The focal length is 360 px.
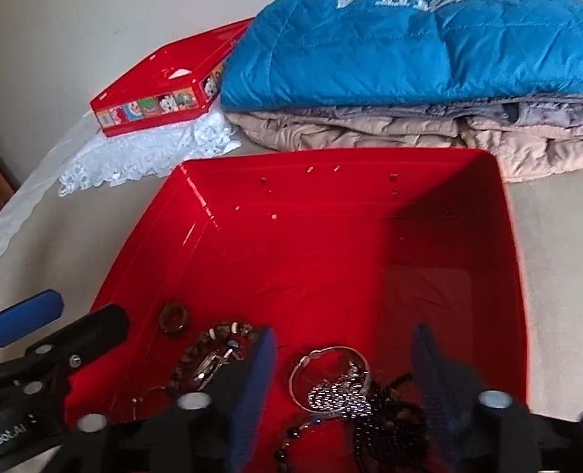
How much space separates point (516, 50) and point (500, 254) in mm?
198

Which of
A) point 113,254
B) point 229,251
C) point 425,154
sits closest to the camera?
point 425,154

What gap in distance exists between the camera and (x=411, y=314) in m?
0.218

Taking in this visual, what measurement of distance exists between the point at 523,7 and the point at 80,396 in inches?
19.33

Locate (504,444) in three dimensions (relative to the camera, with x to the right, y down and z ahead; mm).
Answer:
(40, 42, 53)

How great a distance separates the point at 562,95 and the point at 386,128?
17.8 cm

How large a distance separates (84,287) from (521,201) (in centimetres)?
41.8

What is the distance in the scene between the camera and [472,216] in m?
0.238

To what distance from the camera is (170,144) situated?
0.426m

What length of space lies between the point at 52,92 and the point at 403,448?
3.723 feet

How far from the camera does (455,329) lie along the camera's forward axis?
20.0cm

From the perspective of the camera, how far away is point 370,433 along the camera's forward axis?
0.172m

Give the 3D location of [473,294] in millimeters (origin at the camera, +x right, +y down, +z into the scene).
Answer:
(118, 38, 211)

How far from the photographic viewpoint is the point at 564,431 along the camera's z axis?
56mm

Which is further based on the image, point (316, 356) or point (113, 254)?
point (113, 254)

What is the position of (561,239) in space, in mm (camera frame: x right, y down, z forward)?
(199, 2, 212)

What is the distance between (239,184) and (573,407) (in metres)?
0.293

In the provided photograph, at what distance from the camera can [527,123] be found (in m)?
0.253

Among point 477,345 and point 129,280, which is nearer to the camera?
point 477,345

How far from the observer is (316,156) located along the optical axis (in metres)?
0.252

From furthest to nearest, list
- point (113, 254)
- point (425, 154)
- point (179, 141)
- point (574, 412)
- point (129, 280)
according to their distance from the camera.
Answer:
point (179, 141) → point (113, 254) → point (129, 280) → point (425, 154) → point (574, 412)

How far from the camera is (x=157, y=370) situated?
242 millimetres

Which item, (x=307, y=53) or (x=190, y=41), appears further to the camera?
(x=190, y=41)
